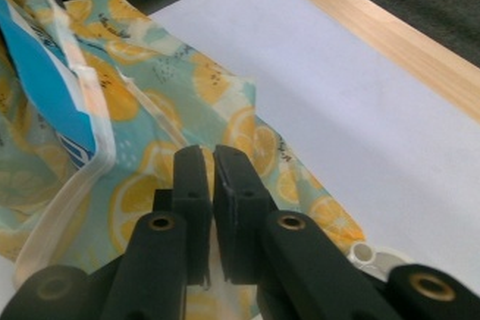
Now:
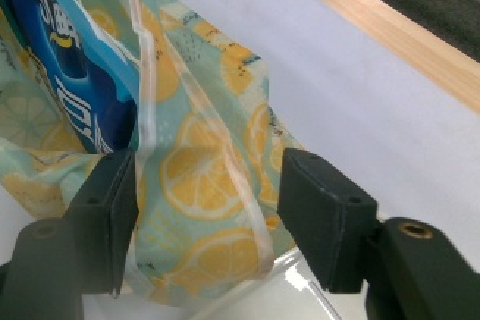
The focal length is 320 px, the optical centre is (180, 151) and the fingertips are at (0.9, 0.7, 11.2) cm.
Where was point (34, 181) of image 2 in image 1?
[20, 231]
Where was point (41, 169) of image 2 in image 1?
[25, 219]
